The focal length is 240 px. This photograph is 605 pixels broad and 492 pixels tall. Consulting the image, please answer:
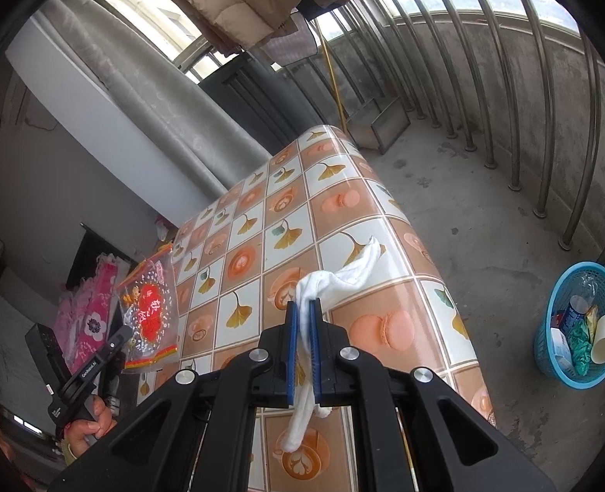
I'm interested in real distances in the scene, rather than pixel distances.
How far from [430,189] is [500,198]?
0.296 metres

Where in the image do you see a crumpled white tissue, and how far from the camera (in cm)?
(335, 279), 13.3 cm

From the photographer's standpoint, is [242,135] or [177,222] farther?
[177,222]

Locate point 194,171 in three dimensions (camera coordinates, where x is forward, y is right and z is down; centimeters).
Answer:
(86.7, -43.7, -30.4)

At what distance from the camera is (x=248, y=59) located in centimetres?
69.0

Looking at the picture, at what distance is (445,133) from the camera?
0.940 m

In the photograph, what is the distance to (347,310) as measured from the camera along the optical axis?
22.9cm

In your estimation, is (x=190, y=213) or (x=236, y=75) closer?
(x=236, y=75)

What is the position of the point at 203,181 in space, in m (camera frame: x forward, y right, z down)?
(0.897, -0.405, -0.265)

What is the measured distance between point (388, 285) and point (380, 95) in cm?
159.2

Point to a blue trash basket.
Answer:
[550, 304]

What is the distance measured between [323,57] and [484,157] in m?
1.088

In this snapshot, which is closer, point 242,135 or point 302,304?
point 302,304

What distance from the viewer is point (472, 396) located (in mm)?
126

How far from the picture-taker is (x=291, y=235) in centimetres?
36.1

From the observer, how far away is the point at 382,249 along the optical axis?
0.251 meters

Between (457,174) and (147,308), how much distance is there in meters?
1.044

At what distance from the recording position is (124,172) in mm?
847

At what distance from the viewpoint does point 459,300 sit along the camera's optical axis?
0.565 meters
